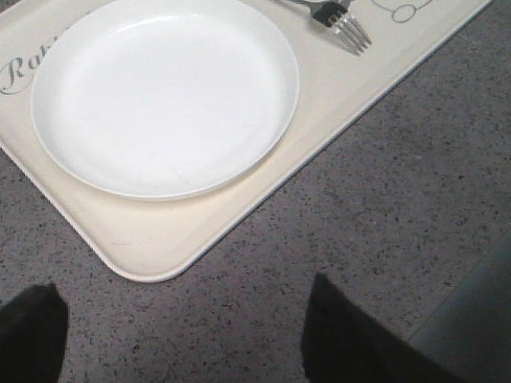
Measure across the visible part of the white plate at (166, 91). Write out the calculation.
True span ≈ 18.2 cm
Opposite edges: (32, 94), (297, 94)
Apparent span = 297 − 32 = 265 px
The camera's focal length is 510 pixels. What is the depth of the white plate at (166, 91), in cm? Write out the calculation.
Depth = focal length × true span ÷ apparent span = 510 × 18.2 ÷ 265 = 35.0 cm
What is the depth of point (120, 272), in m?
0.301
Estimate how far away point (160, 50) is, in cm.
39.0
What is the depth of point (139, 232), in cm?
32.0
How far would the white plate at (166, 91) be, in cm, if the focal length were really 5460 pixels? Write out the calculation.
Depth = focal length × true span ÷ apparent span = 5460 × 18.2 ÷ 265 = 375.0 cm
